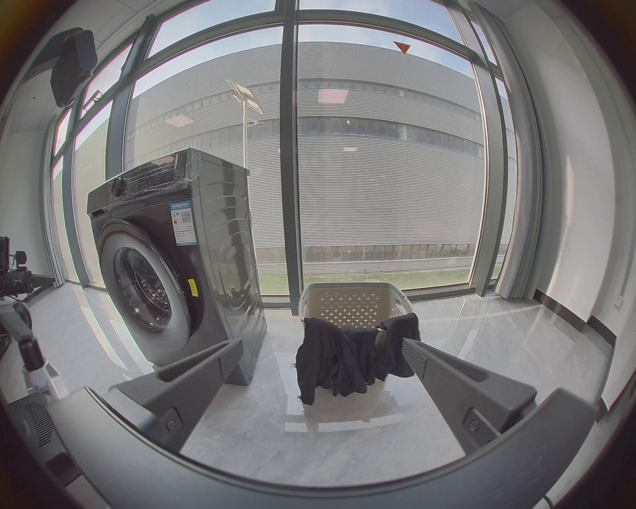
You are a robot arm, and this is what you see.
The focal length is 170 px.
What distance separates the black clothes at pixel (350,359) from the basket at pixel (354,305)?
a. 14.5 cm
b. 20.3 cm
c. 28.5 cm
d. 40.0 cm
c.
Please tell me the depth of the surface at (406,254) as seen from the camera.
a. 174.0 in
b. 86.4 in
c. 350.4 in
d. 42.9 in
d.
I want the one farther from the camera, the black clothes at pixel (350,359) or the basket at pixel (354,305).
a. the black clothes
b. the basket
b.
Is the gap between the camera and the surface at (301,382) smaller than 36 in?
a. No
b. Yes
b.
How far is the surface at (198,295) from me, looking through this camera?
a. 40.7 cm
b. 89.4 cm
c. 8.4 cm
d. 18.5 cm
a.
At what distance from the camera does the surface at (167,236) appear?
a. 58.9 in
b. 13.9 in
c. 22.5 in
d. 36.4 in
b.
